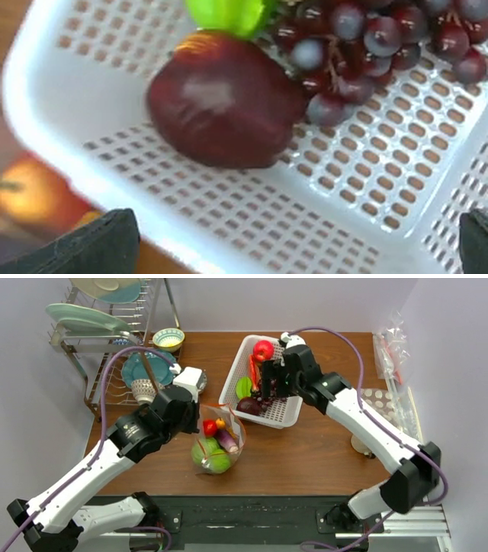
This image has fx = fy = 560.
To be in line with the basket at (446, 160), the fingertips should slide 90 millimeters to the right.
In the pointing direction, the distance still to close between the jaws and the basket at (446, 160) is 133 millimeters.
